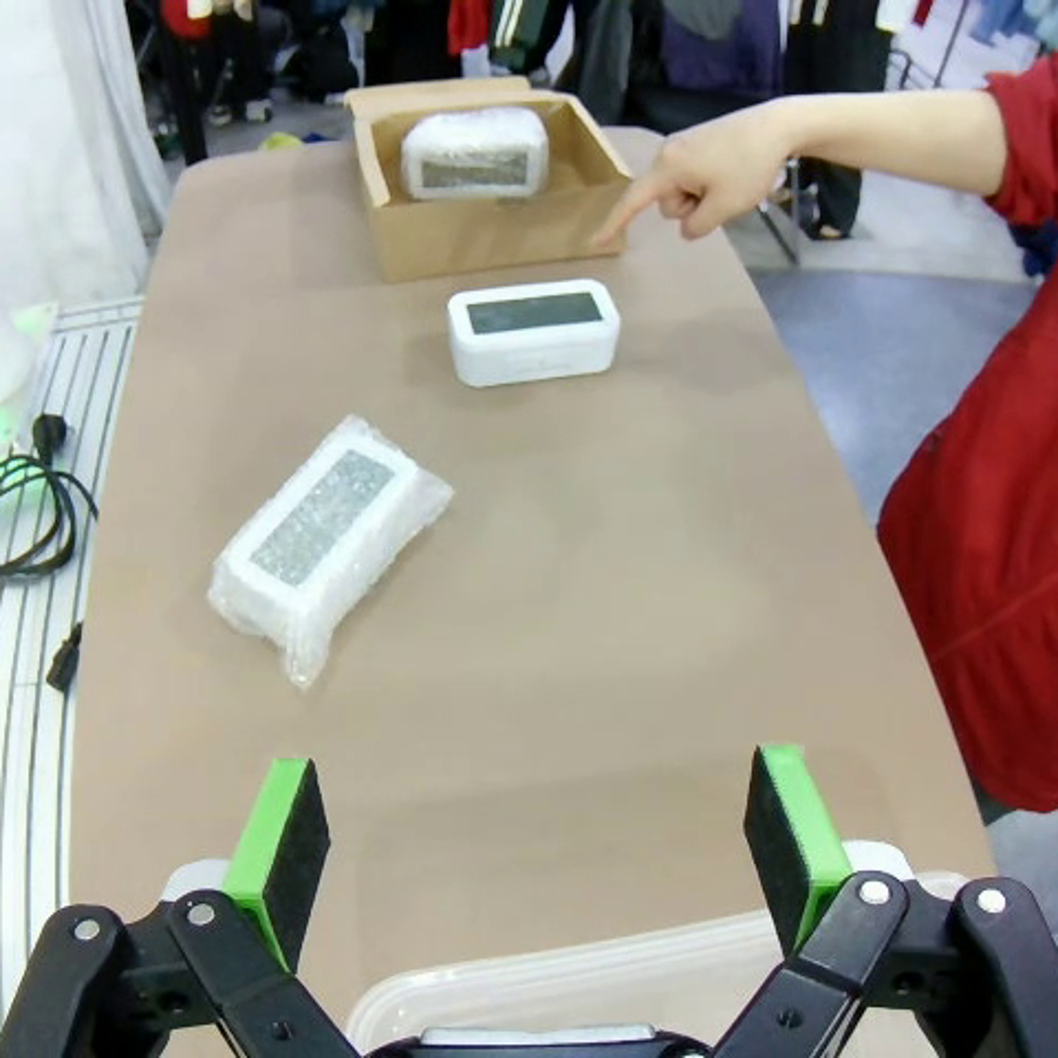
**In this image, which is closer: the bare white clock at 534,331 or the bubble-wrapped clock at 327,541?**
The bubble-wrapped clock.

**The bare white clock at 534,331, length end to end, in mm? Roughly is fine. Say it as you would aloud.**
One hundred thirty-nine millimetres.

